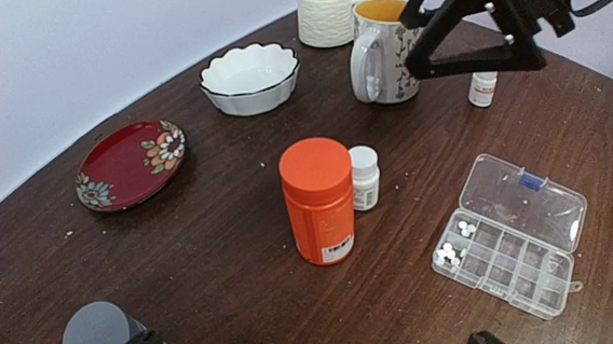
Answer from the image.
Input: Which border of the frame, left or right, lies nearest the pill box seen at 526,218?
Output: Right.
Input: If a pan meant to centre the pill box seen at 526,218 went the right way but far too far, which edge of the view would the pill box seen at 526,218 drift toward, left or right?
Output: Left.
